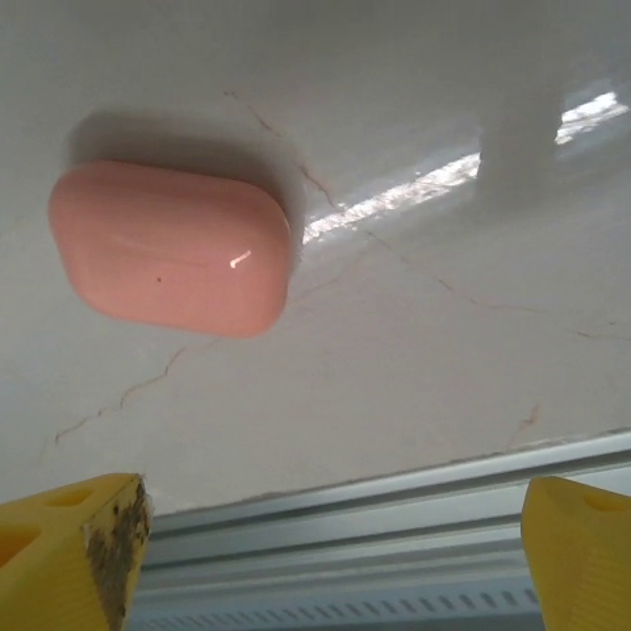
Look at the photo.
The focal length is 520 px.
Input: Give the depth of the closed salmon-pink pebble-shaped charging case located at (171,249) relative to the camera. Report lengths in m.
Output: 0.121 m
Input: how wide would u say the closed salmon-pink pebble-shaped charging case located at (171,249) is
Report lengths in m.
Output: 0.040 m
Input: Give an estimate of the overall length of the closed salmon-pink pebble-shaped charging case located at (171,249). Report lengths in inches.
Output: 2.3 in
